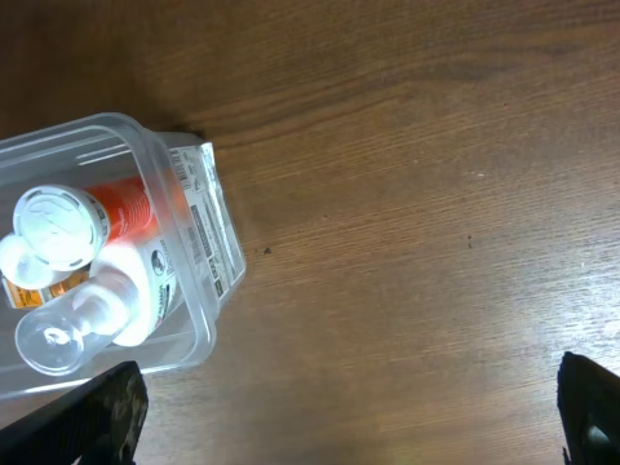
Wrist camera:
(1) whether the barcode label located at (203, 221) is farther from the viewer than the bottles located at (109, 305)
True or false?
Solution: True.
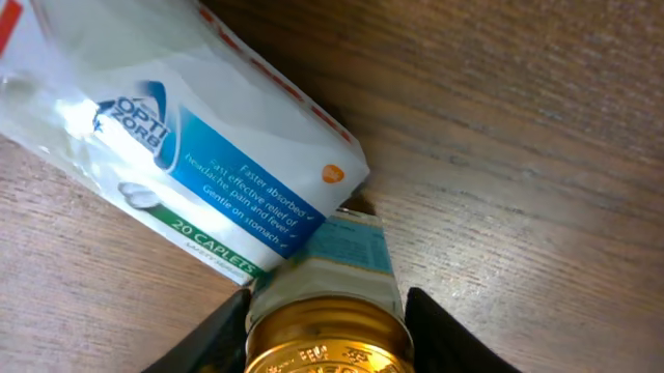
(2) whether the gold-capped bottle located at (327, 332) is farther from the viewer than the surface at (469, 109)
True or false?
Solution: False.
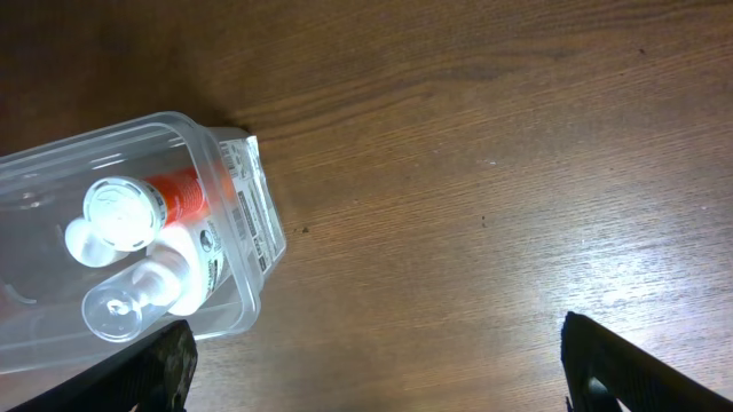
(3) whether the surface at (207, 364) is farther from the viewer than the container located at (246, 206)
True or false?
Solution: True.
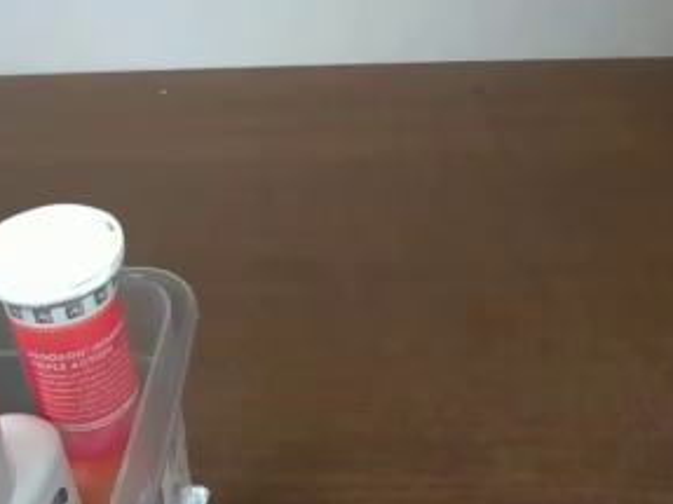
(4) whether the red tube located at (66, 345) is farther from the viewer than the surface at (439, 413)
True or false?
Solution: False.
